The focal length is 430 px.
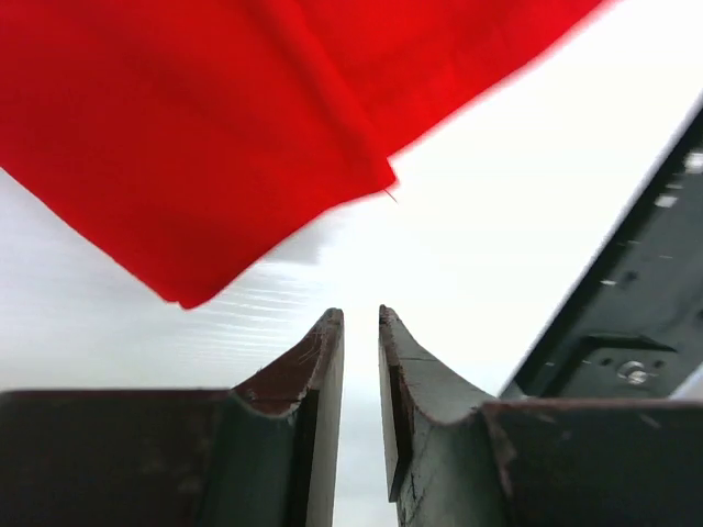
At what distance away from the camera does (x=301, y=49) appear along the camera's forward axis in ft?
0.389

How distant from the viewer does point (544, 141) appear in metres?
0.155

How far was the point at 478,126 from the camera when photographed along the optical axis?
14.6 cm

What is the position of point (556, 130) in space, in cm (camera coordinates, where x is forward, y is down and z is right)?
(15.4, -4.8, 7.2)

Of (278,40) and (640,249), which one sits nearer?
(278,40)

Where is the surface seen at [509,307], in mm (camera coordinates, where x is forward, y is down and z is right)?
(204, 21, 72)

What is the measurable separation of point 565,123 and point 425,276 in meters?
0.077

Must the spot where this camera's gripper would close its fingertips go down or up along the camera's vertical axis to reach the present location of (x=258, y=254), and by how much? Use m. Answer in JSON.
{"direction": "up", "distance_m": 0.023}

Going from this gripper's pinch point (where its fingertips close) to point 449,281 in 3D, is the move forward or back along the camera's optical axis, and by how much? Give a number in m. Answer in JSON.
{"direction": "forward", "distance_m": 0.035}

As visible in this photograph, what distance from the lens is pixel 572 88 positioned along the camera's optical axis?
14.6cm

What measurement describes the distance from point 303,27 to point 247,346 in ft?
0.396

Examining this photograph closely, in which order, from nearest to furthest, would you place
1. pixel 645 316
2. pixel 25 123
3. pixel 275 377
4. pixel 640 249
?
pixel 275 377
pixel 25 123
pixel 640 249
pixel 645 316

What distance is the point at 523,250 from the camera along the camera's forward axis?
0.605 feet

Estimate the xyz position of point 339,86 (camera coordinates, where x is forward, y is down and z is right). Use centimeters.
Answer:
(12.7, -5.3, -0.5)

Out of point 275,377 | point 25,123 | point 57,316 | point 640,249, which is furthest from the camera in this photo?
point 640,249

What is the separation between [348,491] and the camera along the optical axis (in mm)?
269

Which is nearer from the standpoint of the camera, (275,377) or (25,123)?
(275,377)

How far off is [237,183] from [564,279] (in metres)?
0.153

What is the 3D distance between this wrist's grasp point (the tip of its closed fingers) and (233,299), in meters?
0.050

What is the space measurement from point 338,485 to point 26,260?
8.26 inches

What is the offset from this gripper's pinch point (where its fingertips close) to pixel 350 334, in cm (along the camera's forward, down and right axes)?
(4.0, 1.2, -0.4)

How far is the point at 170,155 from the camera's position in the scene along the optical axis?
12.8 centimetres

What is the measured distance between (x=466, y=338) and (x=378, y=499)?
0.483 feet

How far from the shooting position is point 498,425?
0.106 ft

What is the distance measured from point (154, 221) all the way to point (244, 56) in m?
0.059

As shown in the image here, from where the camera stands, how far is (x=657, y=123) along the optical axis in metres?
0.163
